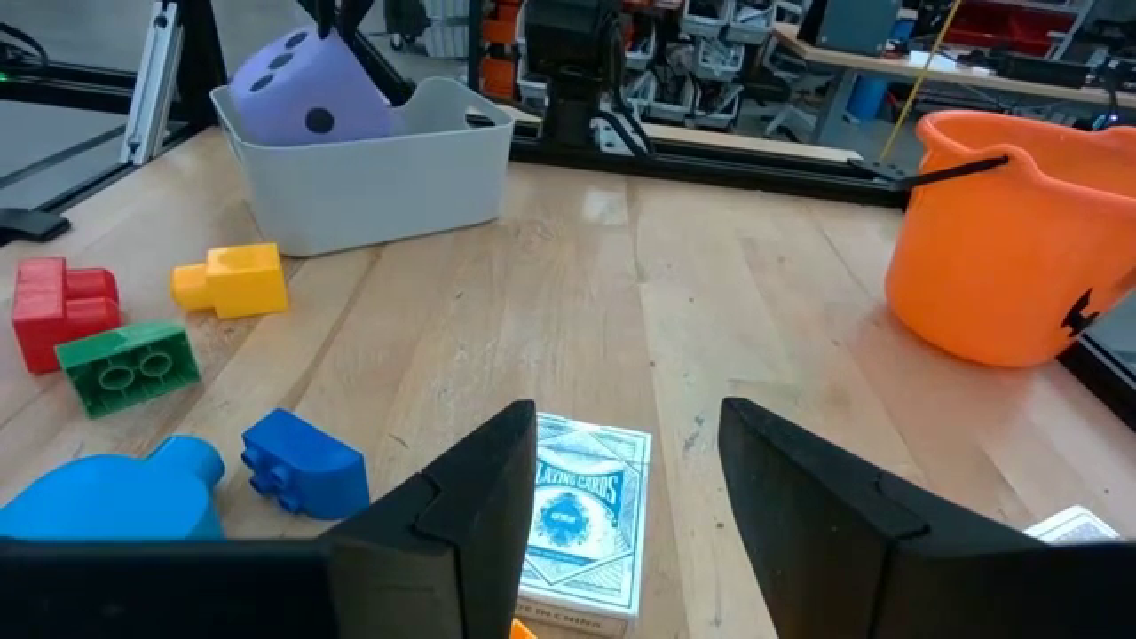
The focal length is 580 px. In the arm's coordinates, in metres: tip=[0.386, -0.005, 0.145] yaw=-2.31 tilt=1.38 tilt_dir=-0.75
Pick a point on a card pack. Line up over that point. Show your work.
Card pack: pixel (577, 515)
Where the gripper would land: below the picture
Offset right in the picture ≈ 0.005 m
Offset up in the picture ≈ 0.076 m
Picture right, in the arm's axes = (cos(yaw), sin(yaw)) = (cos(-2.31), sin(-2.31)) = (-0.674, -0.739)
Picture up, in the arm's axes = (-sin(yaw), cos(yaw)) = (0.739, -0.674)
Move = offset right * picture right + offset up * picture up = 0.005 * (-0.674, -0.739) + 0.076 * (0.739, -0.674) = (0.053, -0.055) m
Target = tip + move = (0.386, -0.005) + (0.053, -0.055) = (0.439, -0.060) m
Length of the move = sqrt(0.053^2 + (-0.055)^2) = 0.076 m
Lined up before the move (within 0.02 m)? 0.076 >= 0.02, so no
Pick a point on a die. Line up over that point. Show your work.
Die: pixel (291, 80)
Where the gripper would land: below the picture
Offset right in the picture ≈ -0.192 m
Offset up in the picture ≈ 0.308 m
Picture right, in the arm's axes = (cos(yaw), sin(yaw)) = (cos(-2.31), sin(-2.31)) = (-0.674, -0.739)
Picture up, in the arm's axes = (-sin(yaw), cos(yaw)) = (0.739, -0.674)
Move = offset right * picture right + offset up * picture up = -0.192 * (-0.674, -0.739) + 0.308 * (0.739, -0.674) = (0.357, -0.066) m
Target = tip + move = (0.386, -0.005) + (0.357, -0.066) = (0.743, -0.071) m
Length of the move = sqrt(0.357^2 + (-0.066)^2) = 0.363 m
Lined up before the move (within 0.02 m)? 0.363 >= 0.02, so no
